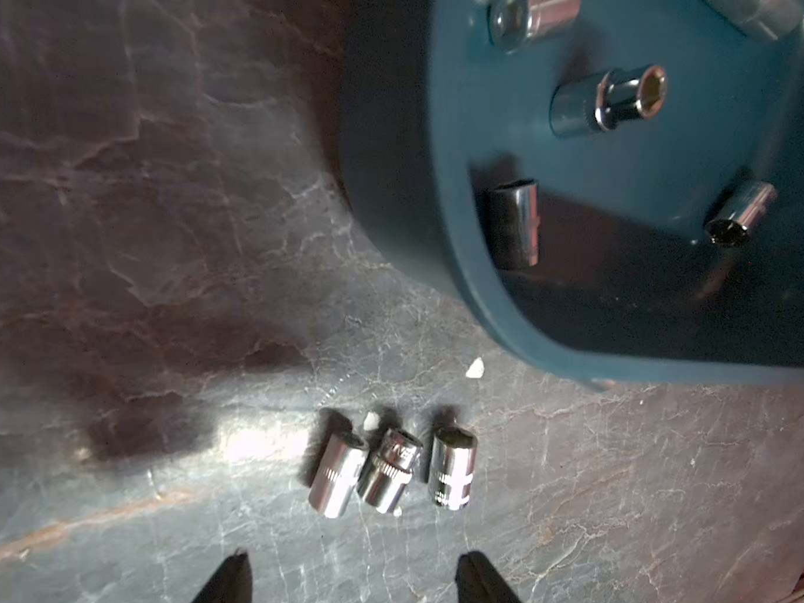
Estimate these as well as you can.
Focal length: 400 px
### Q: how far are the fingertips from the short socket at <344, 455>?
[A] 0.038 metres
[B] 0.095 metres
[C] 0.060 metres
[A] 0.038 metres

